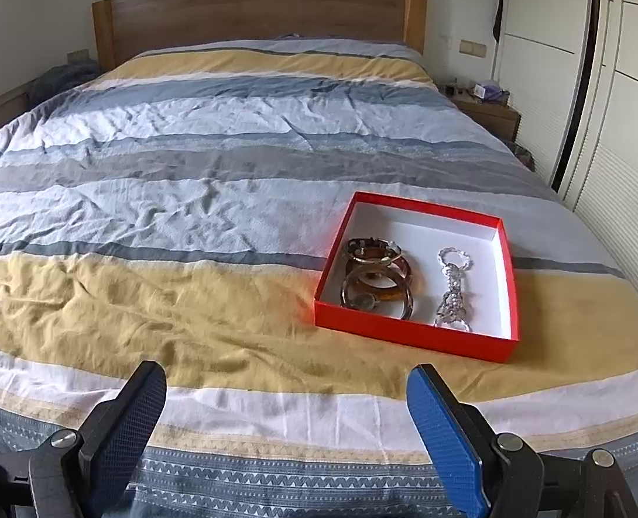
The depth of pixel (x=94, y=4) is 1.39 meters.
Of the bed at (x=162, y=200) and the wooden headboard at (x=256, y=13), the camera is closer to the bed.
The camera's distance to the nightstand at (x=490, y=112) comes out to 1.62 meters.
